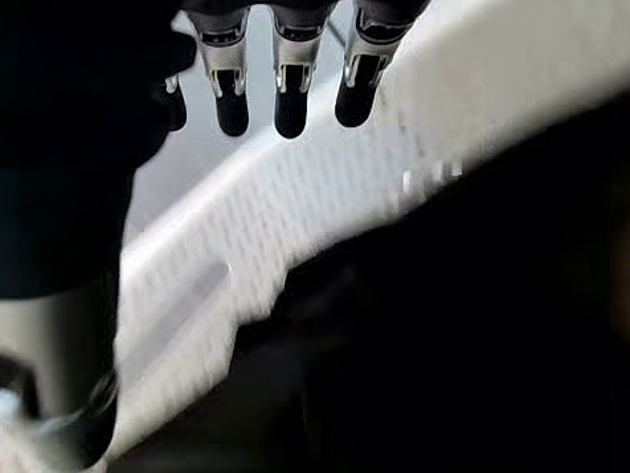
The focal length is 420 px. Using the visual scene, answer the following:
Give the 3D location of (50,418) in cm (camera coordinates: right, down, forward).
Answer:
(-4.6, 3.2, 6.7)

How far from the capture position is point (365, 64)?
138 mm

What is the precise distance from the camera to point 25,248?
0.155 ft

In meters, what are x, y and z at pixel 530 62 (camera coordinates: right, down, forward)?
(0.102, -0.084, 0.220)

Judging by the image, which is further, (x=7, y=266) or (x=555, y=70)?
(x=555, y=70)

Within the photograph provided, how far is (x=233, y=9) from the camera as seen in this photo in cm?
8.5

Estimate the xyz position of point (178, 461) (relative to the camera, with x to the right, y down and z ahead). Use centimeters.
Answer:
(-3.7, 6.1, 11.0)

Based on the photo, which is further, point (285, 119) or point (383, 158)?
point (383, 158)

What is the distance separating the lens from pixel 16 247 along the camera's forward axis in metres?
0.05

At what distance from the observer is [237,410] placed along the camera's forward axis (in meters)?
0.13

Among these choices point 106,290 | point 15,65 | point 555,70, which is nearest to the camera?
point 15,65

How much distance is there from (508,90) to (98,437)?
229 mm

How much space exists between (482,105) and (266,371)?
0.18 metres

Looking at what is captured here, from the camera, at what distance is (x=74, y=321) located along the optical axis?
60mm

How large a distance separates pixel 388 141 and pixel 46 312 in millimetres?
219

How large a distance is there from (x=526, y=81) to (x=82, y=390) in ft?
0.76

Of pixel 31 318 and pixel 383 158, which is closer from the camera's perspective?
pixel 31 318

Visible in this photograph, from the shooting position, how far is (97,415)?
2.98 inches

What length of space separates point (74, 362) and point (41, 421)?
0.01 meters

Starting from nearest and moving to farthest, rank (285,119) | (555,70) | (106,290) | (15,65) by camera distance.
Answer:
(15,65), (106,290), (285,119), (555,70)

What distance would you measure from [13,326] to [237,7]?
72mm

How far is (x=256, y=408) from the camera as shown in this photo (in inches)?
5.02

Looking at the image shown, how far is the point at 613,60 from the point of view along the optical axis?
213 mm
